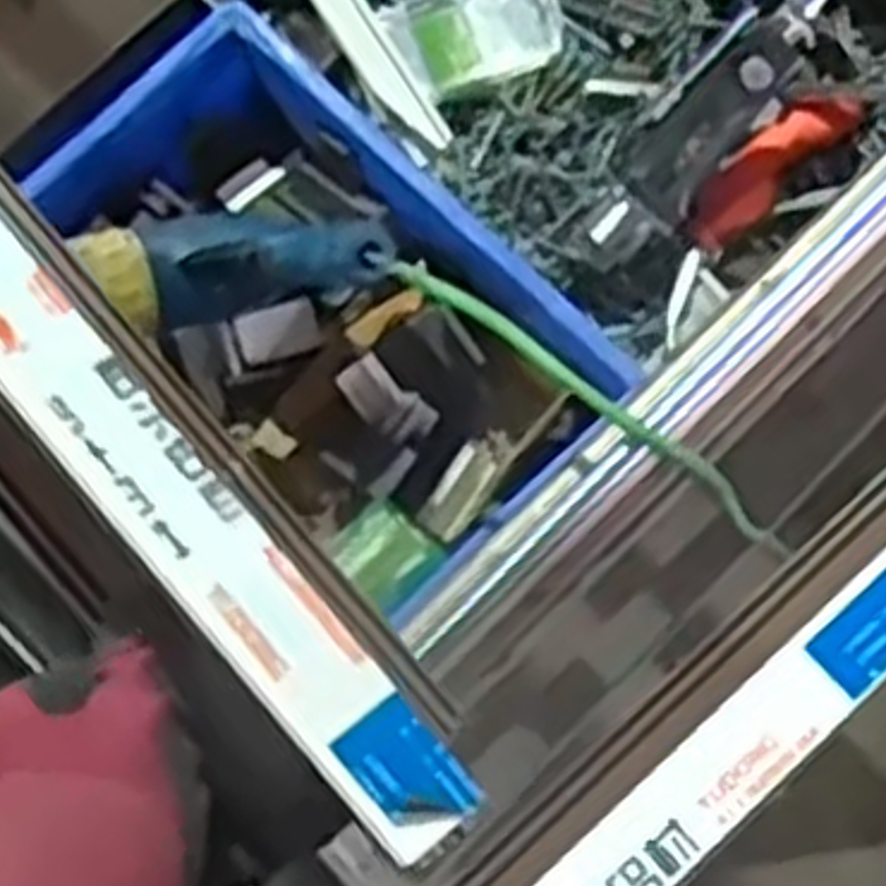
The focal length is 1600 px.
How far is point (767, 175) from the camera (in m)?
0.989
